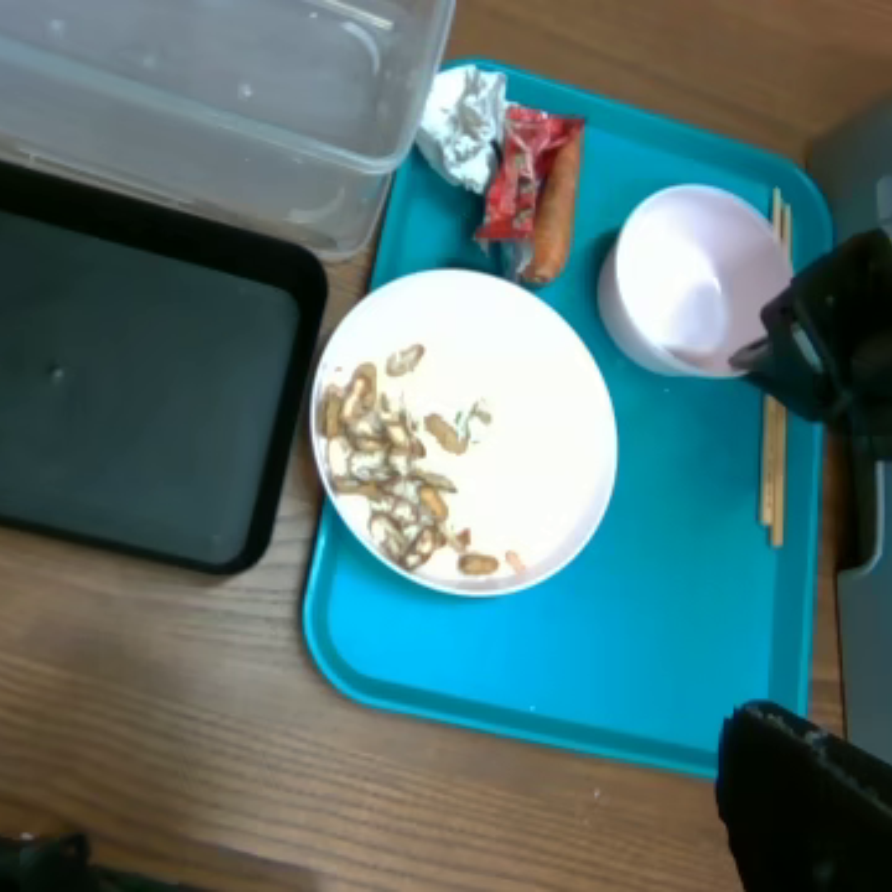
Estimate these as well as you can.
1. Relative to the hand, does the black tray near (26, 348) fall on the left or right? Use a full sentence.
In this image, the black tray sits on the gripper's left.
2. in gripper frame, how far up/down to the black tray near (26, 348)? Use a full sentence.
The up/down offset of the black tray near (26, 348) from the tool axis, in the gripper frame, is 72 millimeters down.
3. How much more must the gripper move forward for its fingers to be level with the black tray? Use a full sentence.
Along the gripper's pointing direction, the black tray lies ahead of the fingertips by 349 millimeters.
